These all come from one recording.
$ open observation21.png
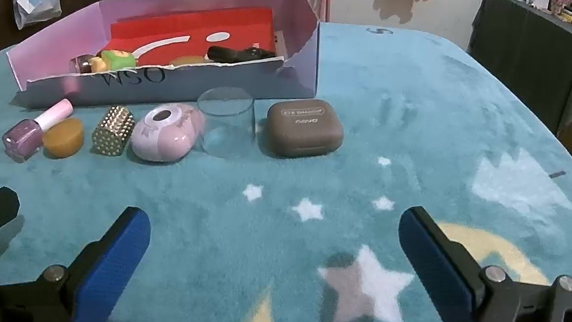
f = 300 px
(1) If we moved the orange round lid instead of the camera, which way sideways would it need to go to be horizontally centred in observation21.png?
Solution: right
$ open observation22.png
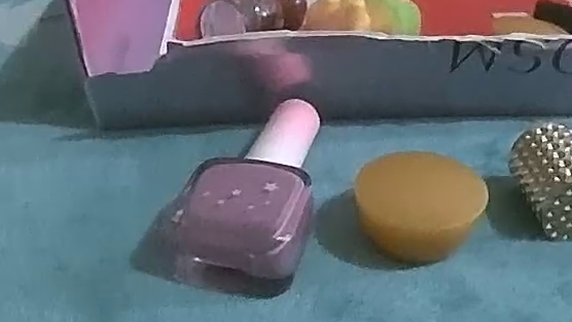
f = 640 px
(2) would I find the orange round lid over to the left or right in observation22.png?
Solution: right
